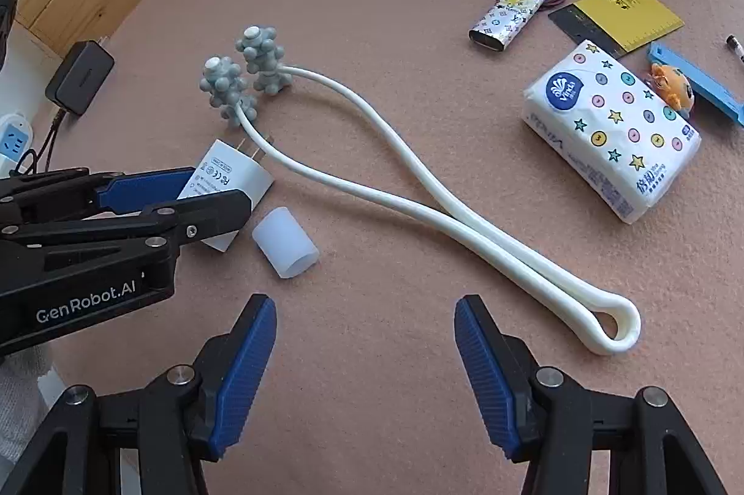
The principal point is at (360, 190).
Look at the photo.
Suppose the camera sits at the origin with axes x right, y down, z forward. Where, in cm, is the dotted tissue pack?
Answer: [9.6, -3.8, 13.3]
